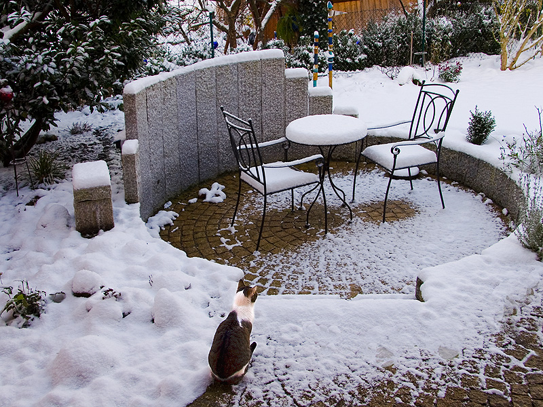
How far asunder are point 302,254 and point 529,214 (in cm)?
168

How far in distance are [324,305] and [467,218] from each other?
7.51 feet

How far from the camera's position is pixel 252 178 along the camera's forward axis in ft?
14.5

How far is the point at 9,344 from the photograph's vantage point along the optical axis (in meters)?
2.72

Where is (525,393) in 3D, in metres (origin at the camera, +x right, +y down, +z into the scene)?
(1.15, 0.86, 2.32)

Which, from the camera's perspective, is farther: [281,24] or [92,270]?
[281,24]

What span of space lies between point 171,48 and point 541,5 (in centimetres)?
849

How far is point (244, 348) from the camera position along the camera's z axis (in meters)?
2.36

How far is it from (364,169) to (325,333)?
344 centimetres

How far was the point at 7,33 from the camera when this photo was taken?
5.05 m

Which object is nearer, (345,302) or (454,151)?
(345,302)

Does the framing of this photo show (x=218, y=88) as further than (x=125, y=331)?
Yes

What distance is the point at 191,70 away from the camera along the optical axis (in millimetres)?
5136

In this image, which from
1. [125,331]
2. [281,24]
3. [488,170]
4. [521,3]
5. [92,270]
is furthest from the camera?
[281,24]

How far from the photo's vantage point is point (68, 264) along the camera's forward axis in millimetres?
3472

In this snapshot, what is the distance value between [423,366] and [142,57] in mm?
4503

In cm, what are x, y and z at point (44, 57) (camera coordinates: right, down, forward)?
(-209, -134, 479)

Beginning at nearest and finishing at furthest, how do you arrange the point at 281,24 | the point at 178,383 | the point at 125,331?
the point at 178,383 < the point at 125,331 < the point at 281,24

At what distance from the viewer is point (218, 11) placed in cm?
1443

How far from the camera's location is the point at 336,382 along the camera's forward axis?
2420mm

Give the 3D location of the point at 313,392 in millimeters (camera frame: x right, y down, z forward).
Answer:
(191, 865, 2369)

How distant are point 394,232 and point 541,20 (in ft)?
24.0

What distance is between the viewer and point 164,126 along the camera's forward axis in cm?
492
